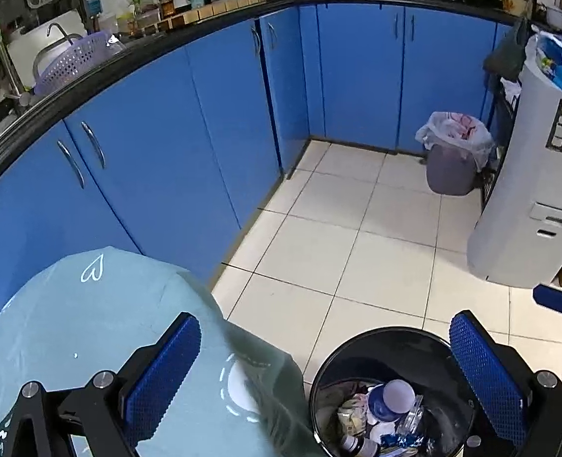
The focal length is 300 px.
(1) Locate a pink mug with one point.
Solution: not in the image
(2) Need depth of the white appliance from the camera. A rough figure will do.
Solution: around 523mm
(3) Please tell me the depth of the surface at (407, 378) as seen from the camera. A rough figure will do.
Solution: around 484mm
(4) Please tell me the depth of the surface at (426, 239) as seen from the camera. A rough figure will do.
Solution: around 1034mm
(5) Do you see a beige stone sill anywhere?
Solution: no
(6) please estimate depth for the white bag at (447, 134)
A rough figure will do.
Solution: around 1005mm
